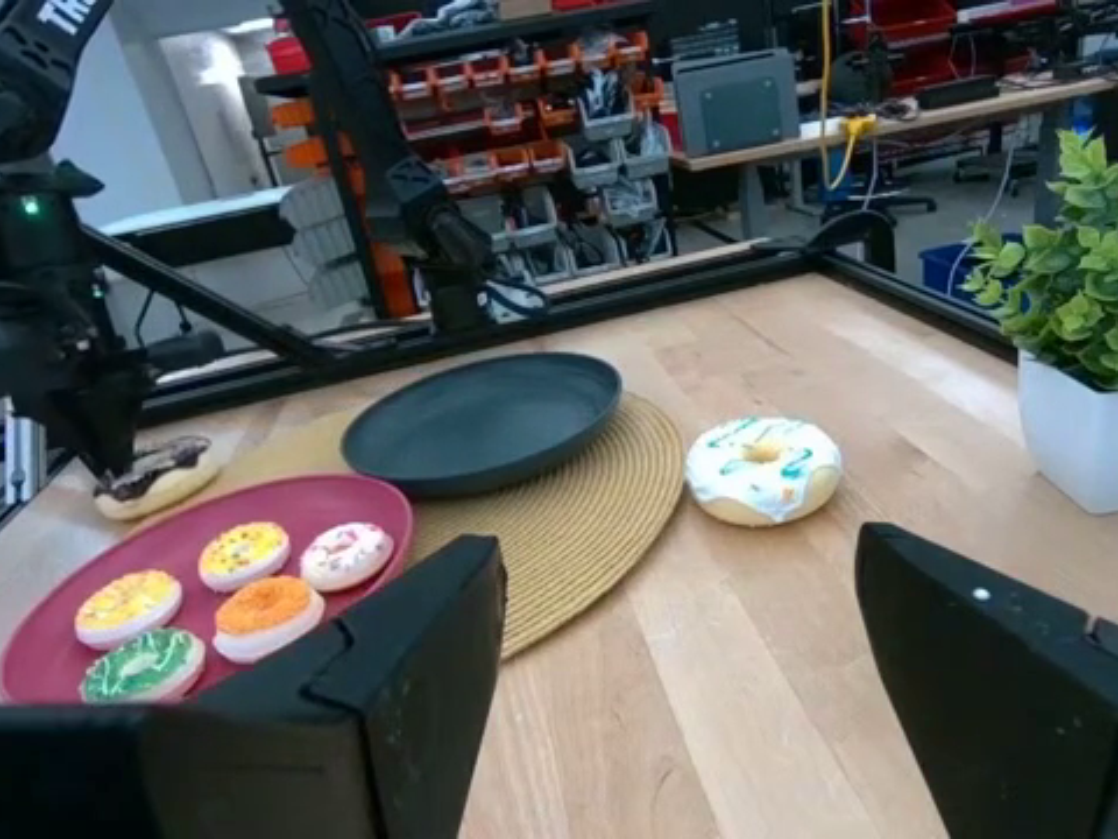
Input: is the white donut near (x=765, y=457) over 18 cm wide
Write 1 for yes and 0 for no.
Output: 0
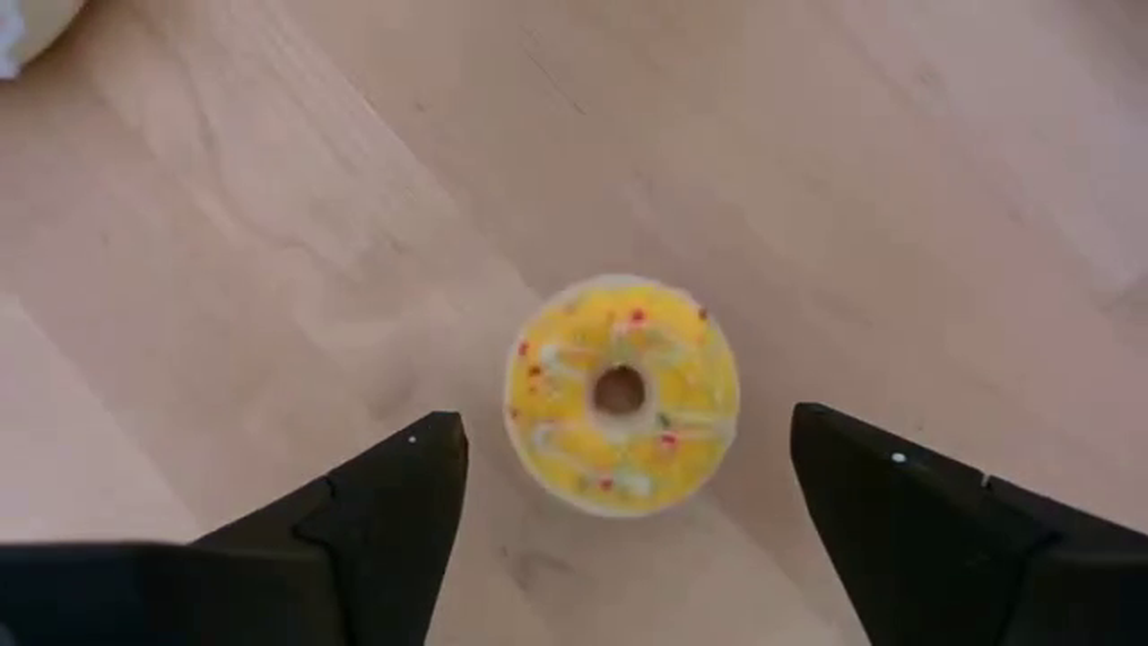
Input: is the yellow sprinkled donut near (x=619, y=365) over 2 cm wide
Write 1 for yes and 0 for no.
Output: 1
